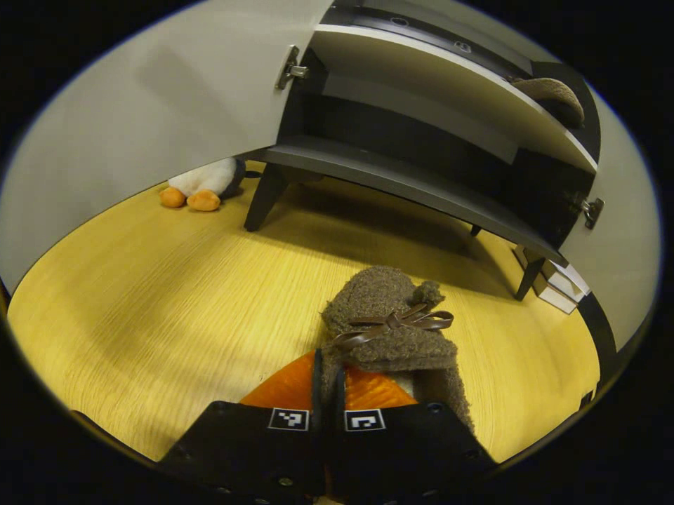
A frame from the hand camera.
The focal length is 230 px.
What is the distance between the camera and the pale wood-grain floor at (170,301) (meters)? About 0.157 meters.
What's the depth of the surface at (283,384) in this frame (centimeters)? About 9.2 centimeters.
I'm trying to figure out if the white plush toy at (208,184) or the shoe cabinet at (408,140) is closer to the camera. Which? The white plush toy.
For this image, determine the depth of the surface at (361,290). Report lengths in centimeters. About 16.5 centimeters.
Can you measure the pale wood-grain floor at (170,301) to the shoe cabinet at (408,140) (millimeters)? About 502 millimeters.
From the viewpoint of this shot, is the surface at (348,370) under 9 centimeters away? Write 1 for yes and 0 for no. 0
